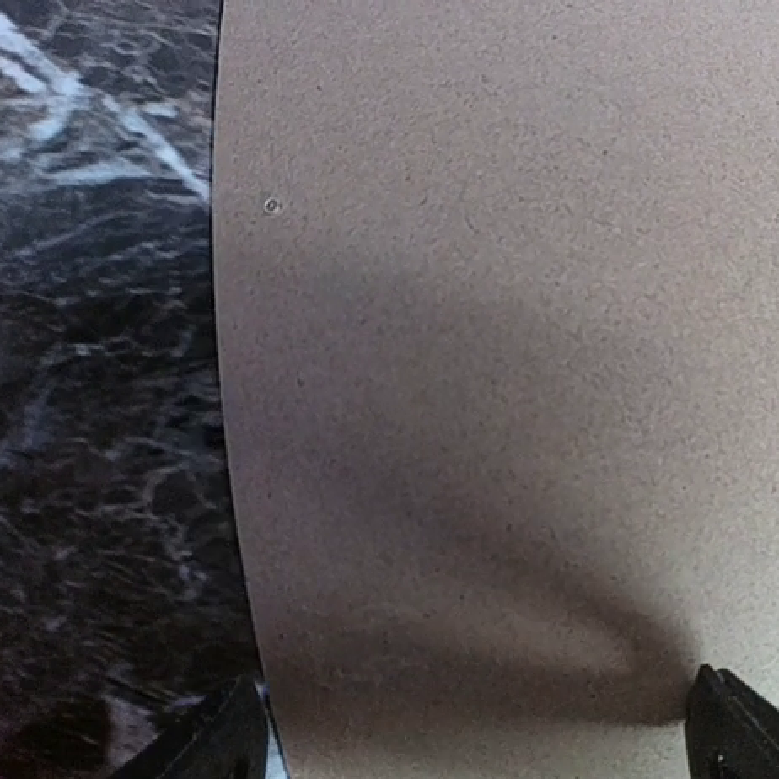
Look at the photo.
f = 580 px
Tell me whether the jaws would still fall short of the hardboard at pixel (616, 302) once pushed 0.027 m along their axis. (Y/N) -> Y
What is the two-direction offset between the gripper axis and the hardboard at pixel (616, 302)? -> 0.027 m right, then 0.061 m up
